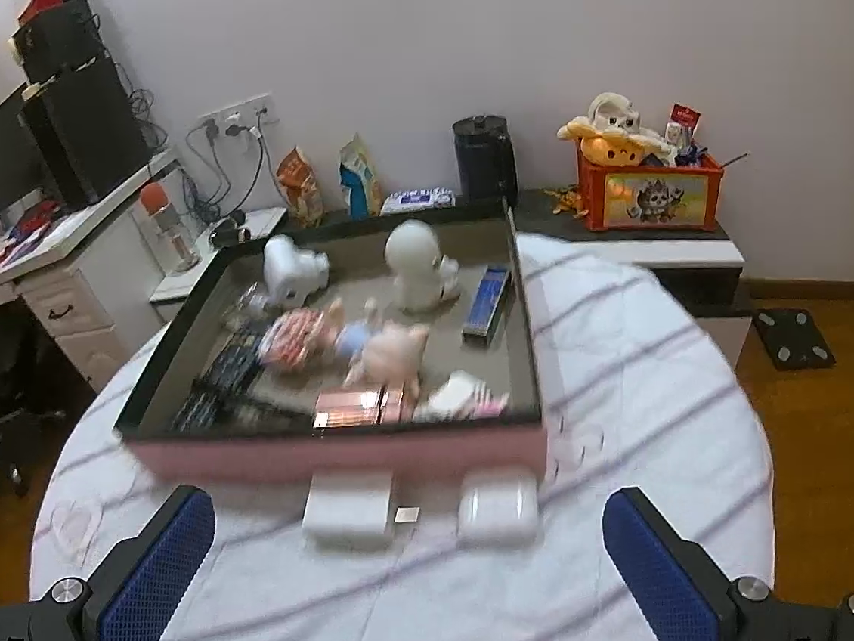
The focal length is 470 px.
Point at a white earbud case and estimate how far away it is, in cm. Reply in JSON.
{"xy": [498, 507], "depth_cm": 23.1}
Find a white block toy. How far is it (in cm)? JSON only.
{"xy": [464, 397], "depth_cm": 26.9}
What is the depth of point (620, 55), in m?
0.856
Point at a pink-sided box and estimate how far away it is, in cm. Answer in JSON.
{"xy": [339, 458], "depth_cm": 25.6}
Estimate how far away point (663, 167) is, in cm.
82.4
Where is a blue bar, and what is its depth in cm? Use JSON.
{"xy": [487, 295], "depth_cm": 35.0}
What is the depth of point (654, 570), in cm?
8.0
